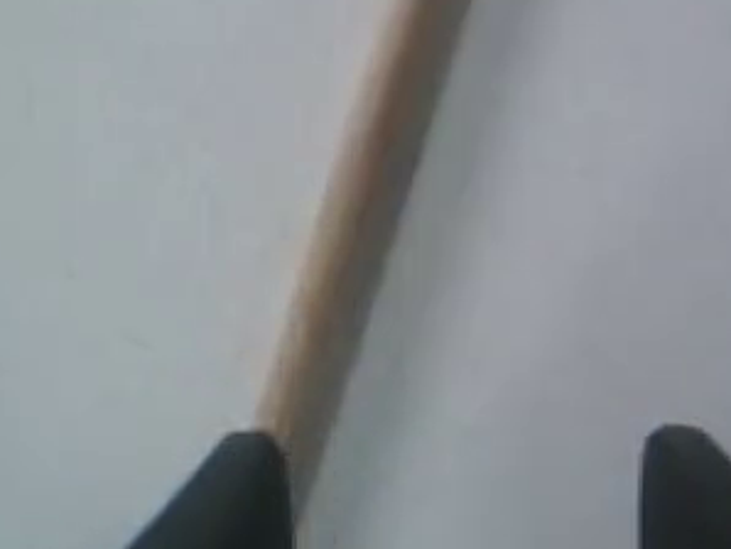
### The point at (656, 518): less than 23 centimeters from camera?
Yes.

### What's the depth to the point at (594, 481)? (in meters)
0.17 meters.

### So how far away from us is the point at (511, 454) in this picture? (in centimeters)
17 centimeters.

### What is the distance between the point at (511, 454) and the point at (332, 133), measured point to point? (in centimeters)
5 centimeters.

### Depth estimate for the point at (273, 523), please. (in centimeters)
11 centimeters.

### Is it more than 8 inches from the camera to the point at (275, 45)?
No.

